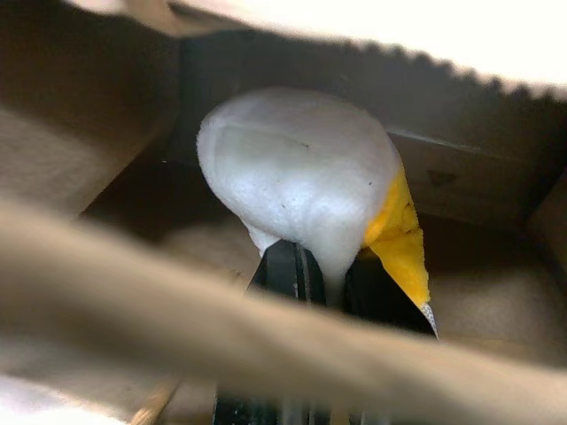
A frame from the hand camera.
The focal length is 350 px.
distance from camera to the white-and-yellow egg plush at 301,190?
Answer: about 7.1 cm
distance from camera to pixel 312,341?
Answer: about 6.4 cm
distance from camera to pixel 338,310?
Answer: about 7.5 cm
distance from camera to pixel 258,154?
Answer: about 7.6 cm
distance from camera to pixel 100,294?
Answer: about 7.5 cm
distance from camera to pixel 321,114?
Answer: about 7.7 cm
